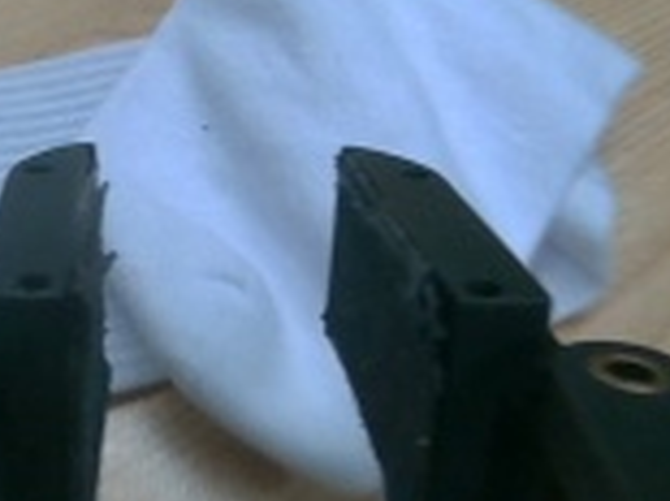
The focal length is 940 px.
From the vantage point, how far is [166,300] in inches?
5.62

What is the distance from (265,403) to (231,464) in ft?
0.077

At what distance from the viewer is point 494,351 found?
8.4cm

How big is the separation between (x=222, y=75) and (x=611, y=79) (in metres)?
0.067

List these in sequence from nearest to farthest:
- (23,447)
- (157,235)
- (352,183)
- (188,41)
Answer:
(23,447) < (352,183) < (157,235) < (188,41)

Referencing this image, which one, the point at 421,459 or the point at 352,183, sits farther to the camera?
the point at 352,183

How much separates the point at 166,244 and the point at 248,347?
2.2 cm

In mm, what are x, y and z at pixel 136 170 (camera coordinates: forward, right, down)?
(158, -34, -14)

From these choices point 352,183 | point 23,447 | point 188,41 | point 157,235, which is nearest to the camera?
point 23,447

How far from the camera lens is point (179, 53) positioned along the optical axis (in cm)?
17.0

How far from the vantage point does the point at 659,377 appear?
0.267 ft

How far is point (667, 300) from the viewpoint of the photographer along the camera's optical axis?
0.611 feet

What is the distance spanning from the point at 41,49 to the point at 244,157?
2.22 inches

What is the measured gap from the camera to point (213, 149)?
0.162m

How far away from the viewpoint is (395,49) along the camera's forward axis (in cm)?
16.5

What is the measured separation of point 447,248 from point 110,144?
8.8 centimetres

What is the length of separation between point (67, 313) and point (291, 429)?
0.060 m

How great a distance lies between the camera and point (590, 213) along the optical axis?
170mm

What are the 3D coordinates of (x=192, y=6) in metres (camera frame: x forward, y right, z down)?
(0.171, -0.027, -0.045)

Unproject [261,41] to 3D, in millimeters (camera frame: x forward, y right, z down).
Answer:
(163, -13, -36)

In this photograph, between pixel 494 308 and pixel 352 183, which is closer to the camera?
pixel 494 308

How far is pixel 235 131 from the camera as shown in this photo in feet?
0.529
